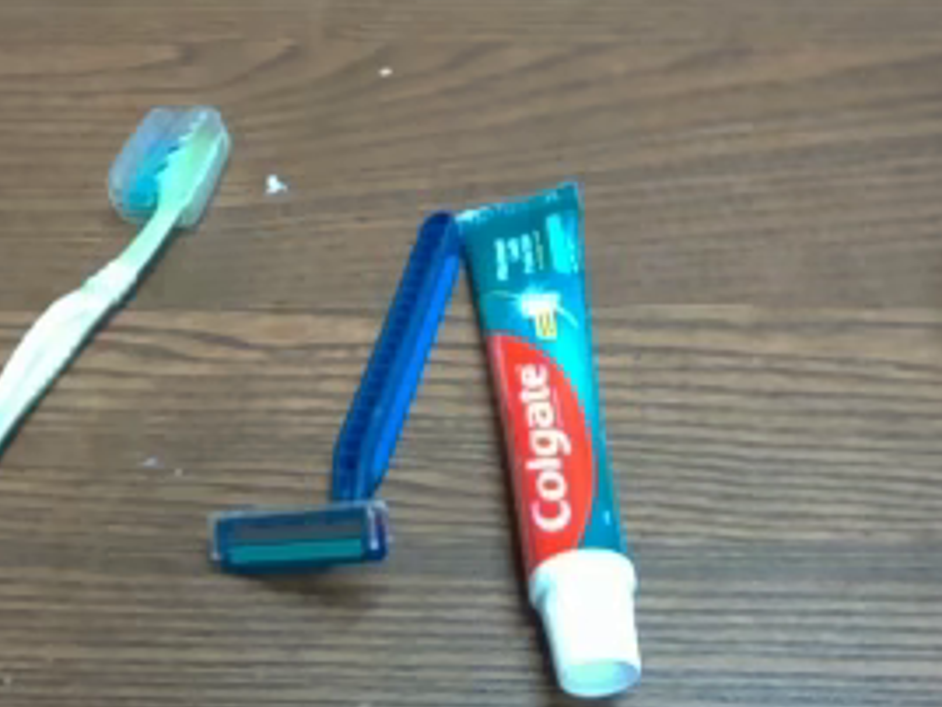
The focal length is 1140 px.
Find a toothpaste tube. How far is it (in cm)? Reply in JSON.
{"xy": [523, 236], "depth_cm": 29.4}
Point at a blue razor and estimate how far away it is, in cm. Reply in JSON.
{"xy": [320, 537], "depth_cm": 24.0}
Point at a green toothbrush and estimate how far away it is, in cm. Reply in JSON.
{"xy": [173, 159], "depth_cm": 31.4}
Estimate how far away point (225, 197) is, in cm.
32.3
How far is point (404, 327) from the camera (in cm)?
28.4
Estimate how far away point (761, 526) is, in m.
0.252
